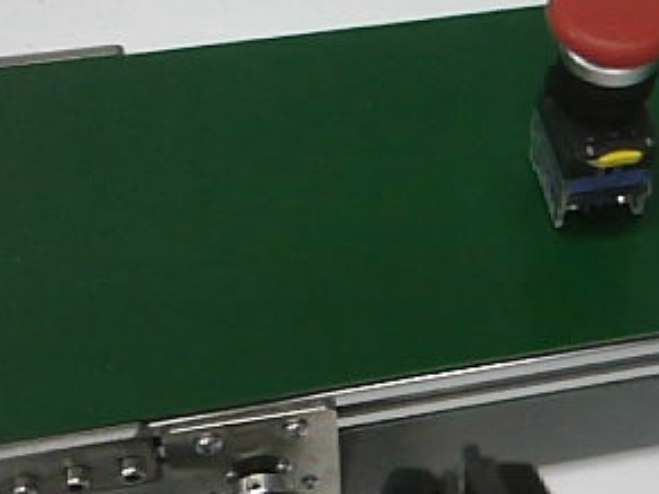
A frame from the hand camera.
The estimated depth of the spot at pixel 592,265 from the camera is 33.5 cm.
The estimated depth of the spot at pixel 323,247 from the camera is 34.7 cm.
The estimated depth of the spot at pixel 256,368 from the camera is 32.1 cm.
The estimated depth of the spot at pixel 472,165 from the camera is 36.4 cm.
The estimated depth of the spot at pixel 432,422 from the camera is 38.0 cm.
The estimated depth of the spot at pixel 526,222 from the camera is 34.8 cm.
